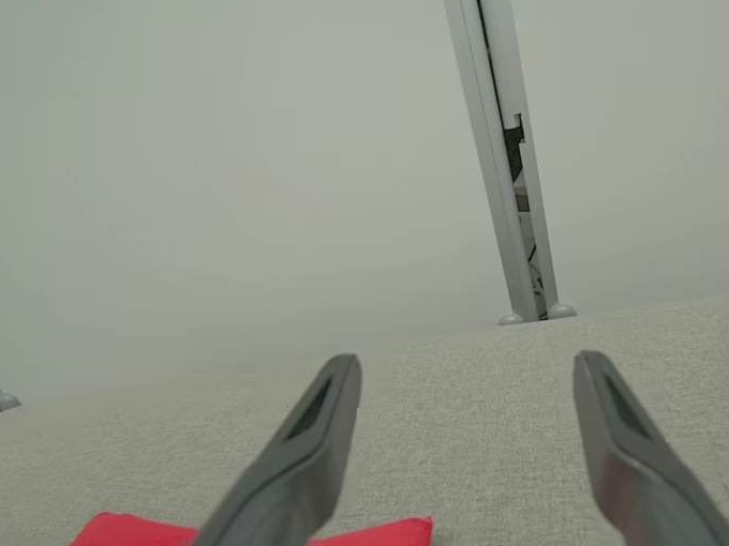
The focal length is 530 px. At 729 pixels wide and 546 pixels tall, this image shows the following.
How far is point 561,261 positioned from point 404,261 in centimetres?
21.2

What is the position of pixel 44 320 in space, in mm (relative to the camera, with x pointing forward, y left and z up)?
(943, 508, -77)

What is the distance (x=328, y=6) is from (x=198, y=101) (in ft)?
0.693

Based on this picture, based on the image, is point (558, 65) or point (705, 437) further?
point (558, 65)

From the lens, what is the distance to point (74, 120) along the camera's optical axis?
779 millimetres

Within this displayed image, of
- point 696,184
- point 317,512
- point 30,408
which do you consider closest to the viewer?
point 317,512

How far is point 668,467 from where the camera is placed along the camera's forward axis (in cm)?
6.8

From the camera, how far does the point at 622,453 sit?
7.2 cm

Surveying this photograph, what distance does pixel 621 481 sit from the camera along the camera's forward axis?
7.2cm

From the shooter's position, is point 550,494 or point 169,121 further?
point 169,121

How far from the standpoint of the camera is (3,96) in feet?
2.599

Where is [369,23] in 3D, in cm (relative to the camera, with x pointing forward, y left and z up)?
(62.5, -0.7, 29.2)

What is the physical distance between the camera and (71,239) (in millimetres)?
861

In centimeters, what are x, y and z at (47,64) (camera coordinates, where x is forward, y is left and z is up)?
(75.5, 40.5, 27.1)

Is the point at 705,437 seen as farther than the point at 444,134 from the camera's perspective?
No

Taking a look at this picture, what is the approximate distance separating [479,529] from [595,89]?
513 millimetres

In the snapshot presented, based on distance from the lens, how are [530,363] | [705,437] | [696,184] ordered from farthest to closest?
[696,184], [530,363], [705,437]

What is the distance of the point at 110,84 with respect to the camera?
29.28 inches

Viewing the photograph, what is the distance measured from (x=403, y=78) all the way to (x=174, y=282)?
459 mm

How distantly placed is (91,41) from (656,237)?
75.5cm

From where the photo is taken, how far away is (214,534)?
0.070 m

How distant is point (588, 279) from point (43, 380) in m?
0.920

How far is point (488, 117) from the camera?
626mm
